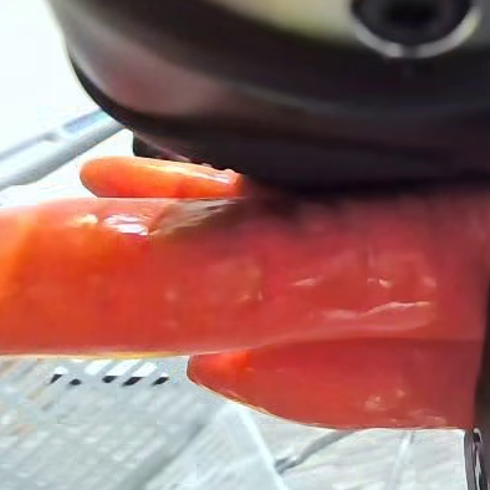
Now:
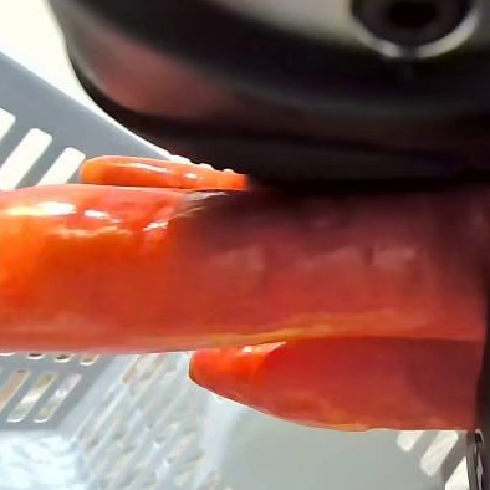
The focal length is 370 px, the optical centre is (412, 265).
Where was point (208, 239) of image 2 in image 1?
moved
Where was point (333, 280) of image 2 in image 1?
moved
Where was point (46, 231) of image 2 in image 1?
moved
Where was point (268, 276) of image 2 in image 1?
moved
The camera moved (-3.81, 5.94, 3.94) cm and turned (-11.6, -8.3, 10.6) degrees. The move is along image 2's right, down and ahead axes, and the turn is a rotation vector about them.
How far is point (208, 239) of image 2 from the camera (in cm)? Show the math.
In image 1: it moved, so can't triangulate
Estimated depth ≈ 6.5 cm
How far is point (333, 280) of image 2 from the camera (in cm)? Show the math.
In image 1: it moved, so can't triangulate
Estimated depth ≈ 6.7 cm
